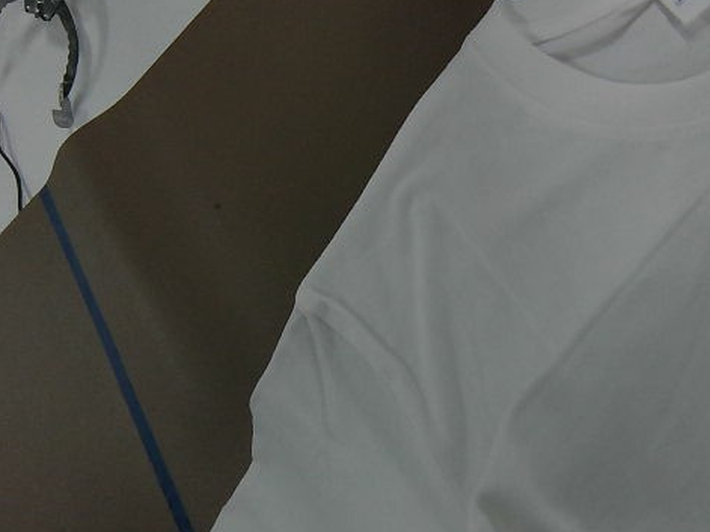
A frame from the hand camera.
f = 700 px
Q1. Find which of point (469,195) and point (100,288) lies farther from the camera.
A1. point (100,288)

Q2. Find which of point (210,70) and point (493,392) lies farther from the camera.
A2. point (210,70)

Q3. Find which of point (272,259) and point (139,152) lies farther from the camera.
A3. point (139,152)

